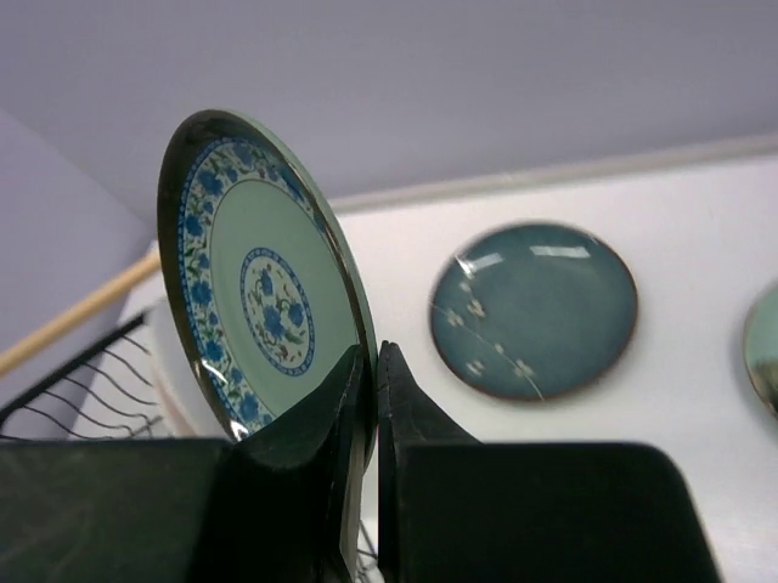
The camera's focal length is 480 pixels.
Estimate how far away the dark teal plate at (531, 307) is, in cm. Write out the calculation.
Real size ≈ 21.3 cm
Edges: (429, 311), (637, 311)
Apparent size = 637 − 429 = 208 px
Distance = focal length × real size / apparent size = 480 × 21.3 / 208 = 49.2 cm
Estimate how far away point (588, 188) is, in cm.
58.5
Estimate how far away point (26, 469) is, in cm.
3.3
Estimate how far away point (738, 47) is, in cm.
44.4
